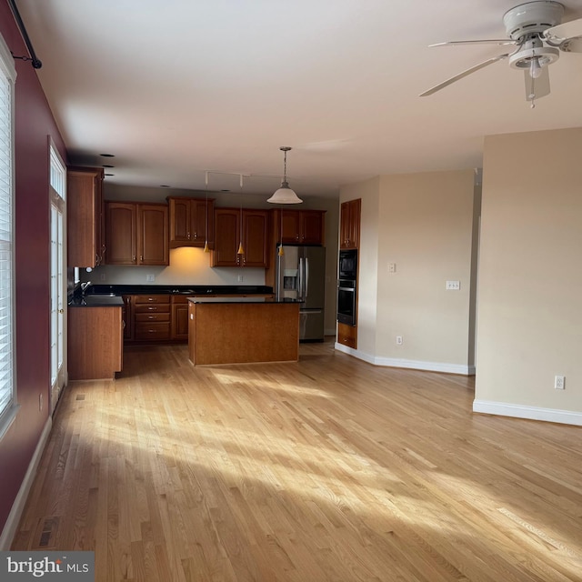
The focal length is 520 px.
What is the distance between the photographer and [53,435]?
3.90 metres

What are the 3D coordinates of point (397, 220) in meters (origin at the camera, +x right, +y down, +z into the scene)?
(1.38, -0.91, 6.72)

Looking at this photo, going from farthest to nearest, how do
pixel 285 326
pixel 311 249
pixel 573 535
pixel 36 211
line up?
pixel 311 249 → pixel 285 326 → pixel 36 211 → pixel 573 535

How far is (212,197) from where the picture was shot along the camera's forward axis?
29.4ft

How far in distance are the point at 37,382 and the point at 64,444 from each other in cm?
65

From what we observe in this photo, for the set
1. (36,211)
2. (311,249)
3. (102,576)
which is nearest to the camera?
(102,576)

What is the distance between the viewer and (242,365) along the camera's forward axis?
6746 mm

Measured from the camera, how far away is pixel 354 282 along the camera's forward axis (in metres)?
7.50

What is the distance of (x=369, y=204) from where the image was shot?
7.08 meters

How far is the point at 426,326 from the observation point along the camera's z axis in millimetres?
6613

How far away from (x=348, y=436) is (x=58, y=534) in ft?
7.12

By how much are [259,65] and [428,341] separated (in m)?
4.47

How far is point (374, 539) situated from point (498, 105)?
3066 millimetres

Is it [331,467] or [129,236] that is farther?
[129,236]

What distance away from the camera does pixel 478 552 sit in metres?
2.43

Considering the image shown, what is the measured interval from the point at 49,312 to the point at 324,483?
2.37m

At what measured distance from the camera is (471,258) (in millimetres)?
6402

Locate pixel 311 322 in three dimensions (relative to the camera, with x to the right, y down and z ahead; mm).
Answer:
(342, 525, 8711)

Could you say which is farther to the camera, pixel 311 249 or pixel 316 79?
pixel 311 249

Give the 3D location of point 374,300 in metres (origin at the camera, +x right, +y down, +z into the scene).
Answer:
(1.11, 0.13, 6.95)

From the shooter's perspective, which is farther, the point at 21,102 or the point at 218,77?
the point at 218,77

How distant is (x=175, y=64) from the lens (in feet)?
10.2

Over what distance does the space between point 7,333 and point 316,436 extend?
2.38 m
